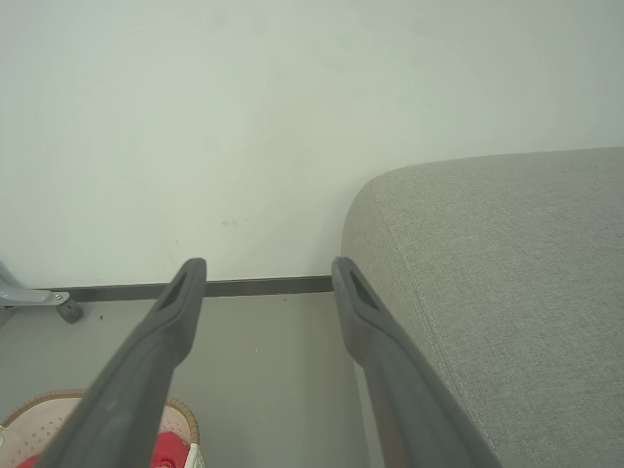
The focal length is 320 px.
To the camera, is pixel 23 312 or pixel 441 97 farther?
pixel 23 312

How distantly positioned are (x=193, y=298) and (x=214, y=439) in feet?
1.74

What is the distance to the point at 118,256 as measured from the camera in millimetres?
709

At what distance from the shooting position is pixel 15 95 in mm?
521

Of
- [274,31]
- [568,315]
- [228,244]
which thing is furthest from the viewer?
[228,244]

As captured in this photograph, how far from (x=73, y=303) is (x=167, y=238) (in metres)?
0.31

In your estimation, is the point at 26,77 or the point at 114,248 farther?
the point at 114,248

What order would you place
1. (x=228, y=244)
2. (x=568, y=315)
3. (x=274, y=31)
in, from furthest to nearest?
(x=228, y=244), (x=274, y=31), (x=568, y=315)

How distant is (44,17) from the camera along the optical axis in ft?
1.52

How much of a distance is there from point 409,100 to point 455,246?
31.2 centimetres

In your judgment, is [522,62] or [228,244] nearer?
[522,62]

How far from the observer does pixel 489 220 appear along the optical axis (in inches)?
13.85

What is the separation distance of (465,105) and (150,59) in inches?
20.14

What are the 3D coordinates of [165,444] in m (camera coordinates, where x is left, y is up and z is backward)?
(0.207, -0.300, -0.409)

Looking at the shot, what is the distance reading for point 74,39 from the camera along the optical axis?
0.48 metres

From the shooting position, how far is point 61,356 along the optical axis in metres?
0.64

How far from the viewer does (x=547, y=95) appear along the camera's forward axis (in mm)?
537

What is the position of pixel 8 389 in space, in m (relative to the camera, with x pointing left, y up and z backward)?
(0.636, -0.324, -0.568)

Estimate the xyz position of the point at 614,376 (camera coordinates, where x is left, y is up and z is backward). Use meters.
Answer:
(-0.193, -0.090, -0.203)

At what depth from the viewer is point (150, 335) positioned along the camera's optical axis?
0.252 ft

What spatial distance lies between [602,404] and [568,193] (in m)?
0.26

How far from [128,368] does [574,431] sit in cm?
24.7

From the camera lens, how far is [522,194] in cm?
38.3
